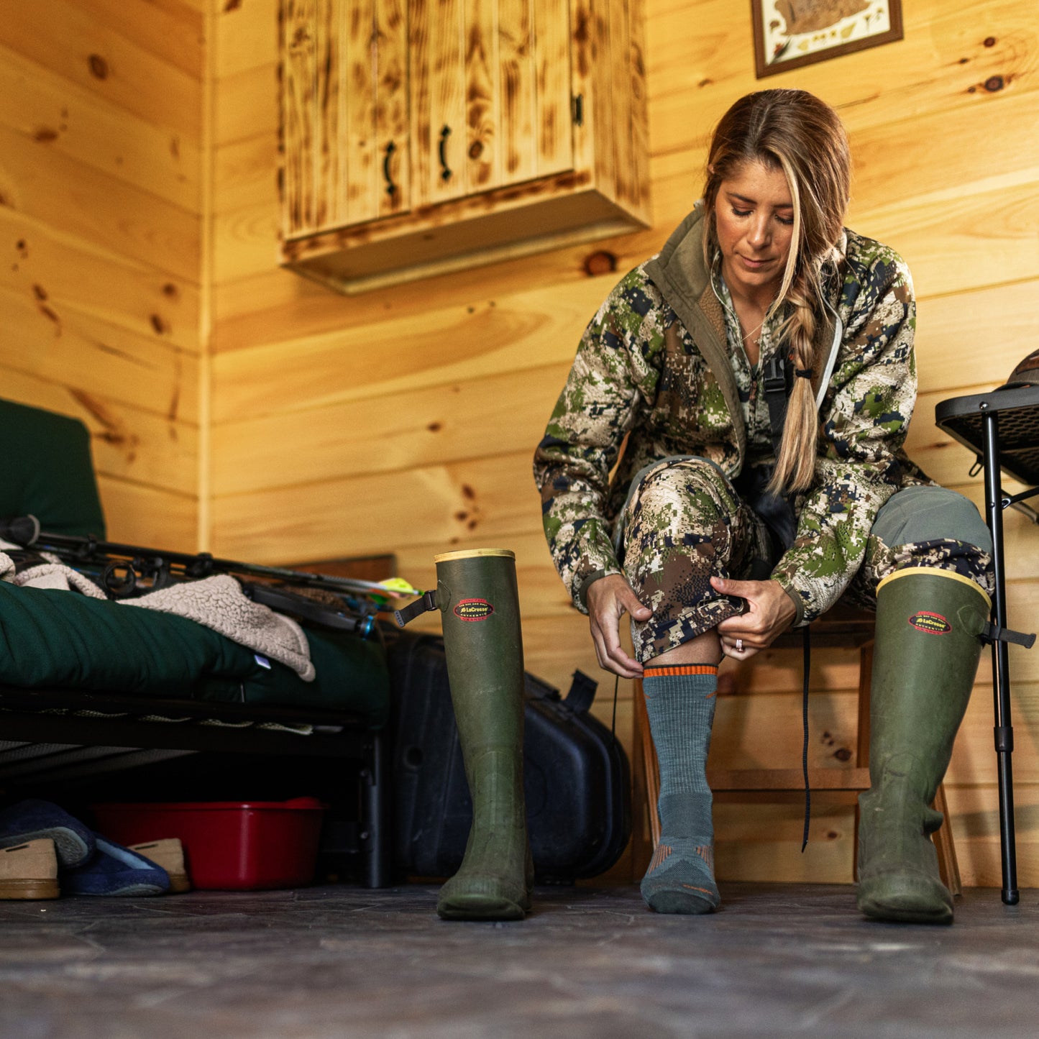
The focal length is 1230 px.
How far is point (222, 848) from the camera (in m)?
1.712
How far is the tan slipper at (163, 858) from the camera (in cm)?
166.8
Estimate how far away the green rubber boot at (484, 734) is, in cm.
129.5
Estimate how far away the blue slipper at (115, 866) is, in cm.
158.1
